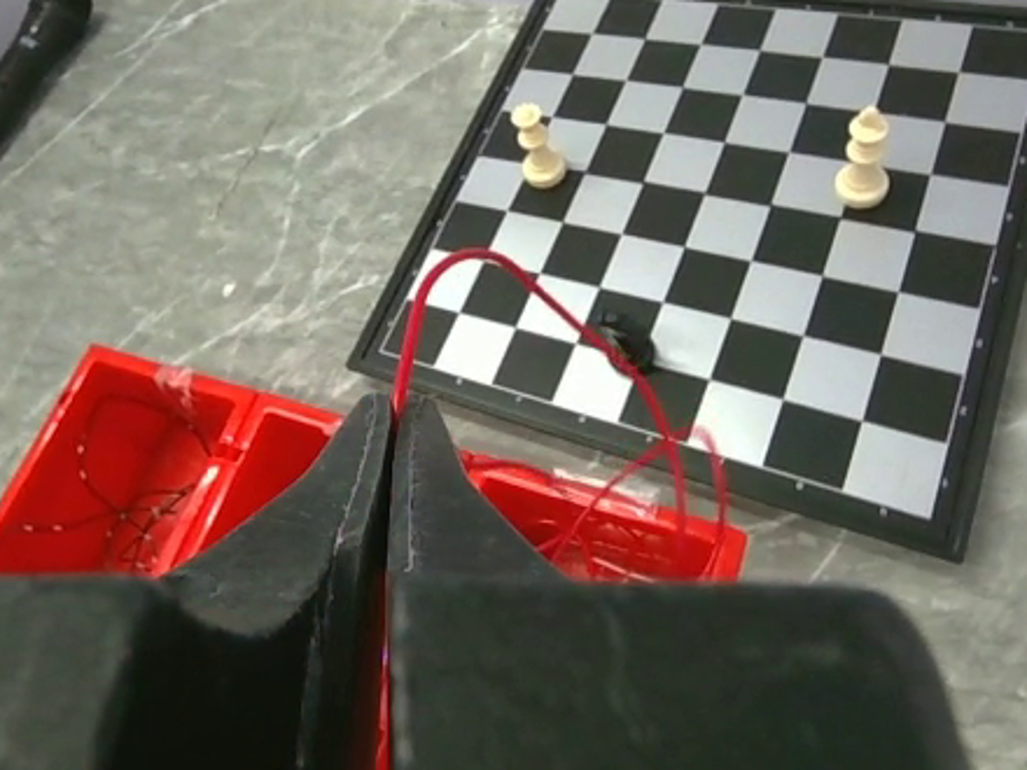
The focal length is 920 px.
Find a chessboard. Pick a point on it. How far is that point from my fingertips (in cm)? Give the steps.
Where the fingertips would meet: pixel (397, 419), depth ≈ 14.9 cm
Chessboard: pixel (836, 339), depth ≈ 44.2 cm
Forward = object depth − fingertip depth = 44.2 − 14.9 = 29.3 cm
Right of the fingertips ≈ 20.2 cm
Down from the fingertips ≈ -0.2 cm
Total distance = √(forward² + right² + down²) = √(29.3² + 20.2² + (-0.2)²) = 35.6 cm
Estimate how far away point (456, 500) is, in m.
0.098
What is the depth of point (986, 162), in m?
0.465
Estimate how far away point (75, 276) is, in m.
0.664
